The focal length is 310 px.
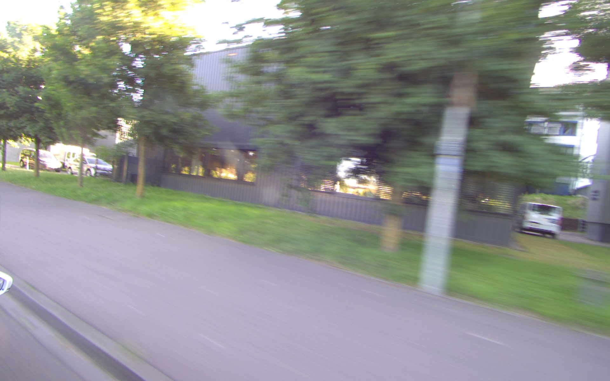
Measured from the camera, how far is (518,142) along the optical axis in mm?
5412

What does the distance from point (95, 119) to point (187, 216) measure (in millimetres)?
5082

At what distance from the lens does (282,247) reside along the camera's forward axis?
6.93 meters

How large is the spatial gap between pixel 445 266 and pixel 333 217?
7.35 m

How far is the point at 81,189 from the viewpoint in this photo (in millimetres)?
13739

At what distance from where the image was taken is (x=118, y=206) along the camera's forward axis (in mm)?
10281

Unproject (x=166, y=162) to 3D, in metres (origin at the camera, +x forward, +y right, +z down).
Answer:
(19.69, -8.76, -2.19)

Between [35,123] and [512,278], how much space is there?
19473mm

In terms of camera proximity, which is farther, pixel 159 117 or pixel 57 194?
pixel 57 194

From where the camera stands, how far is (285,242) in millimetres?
7233

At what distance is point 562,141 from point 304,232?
580 centimetres

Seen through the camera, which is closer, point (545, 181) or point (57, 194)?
point (545, 181)

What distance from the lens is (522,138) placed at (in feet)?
18.3

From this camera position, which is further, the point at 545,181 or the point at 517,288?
the point at 545,181

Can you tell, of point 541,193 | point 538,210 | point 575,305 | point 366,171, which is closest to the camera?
point 575,305

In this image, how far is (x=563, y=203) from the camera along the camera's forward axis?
34.1 m

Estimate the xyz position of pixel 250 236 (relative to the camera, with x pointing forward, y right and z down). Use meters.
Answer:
(7.62, -1.36, 0.88)

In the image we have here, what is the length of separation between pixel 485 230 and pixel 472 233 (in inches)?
15.9

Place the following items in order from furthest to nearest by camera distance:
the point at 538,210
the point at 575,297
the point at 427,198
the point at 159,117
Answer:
the point at 538,210
the point at 427,198
the point at 159,117
the point at 575,297

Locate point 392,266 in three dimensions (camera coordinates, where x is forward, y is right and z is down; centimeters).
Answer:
(617, 169, 128)

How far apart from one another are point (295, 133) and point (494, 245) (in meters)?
8.38

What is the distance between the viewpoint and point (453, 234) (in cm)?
1103

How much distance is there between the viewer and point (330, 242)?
24.6 feet
